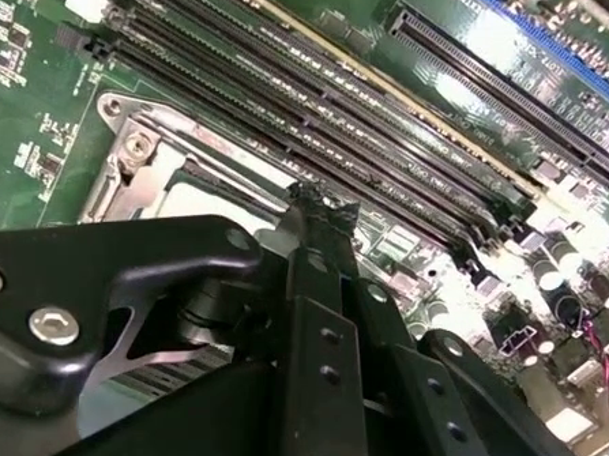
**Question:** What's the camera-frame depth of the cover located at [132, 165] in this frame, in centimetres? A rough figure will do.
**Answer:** 18

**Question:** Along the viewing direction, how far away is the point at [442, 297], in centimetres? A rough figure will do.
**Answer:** 21

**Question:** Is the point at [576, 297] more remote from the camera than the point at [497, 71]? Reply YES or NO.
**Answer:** YES

